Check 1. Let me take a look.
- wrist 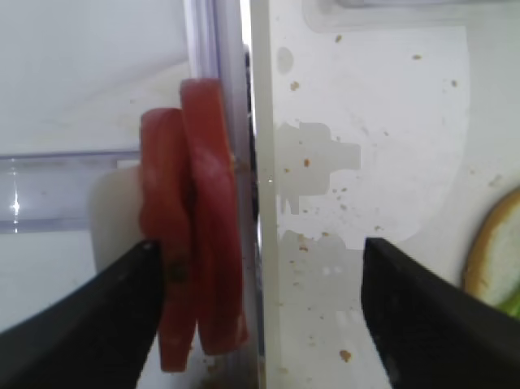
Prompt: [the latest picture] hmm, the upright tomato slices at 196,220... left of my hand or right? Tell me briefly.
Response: Hmm, left.

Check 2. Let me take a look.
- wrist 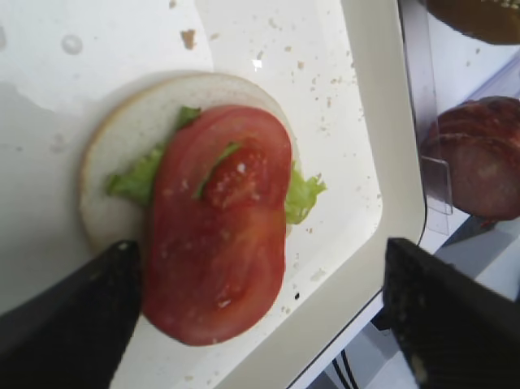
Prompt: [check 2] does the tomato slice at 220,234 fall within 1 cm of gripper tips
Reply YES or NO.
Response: NO

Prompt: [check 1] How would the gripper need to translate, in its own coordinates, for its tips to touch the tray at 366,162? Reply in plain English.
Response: 4.5 cm right, 1.3 cm up and 6.0 cm forward in the gripper frame.

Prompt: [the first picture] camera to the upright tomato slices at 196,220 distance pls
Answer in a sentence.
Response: The camera is 11.8 cm from the upright tomato slices at 196,220.

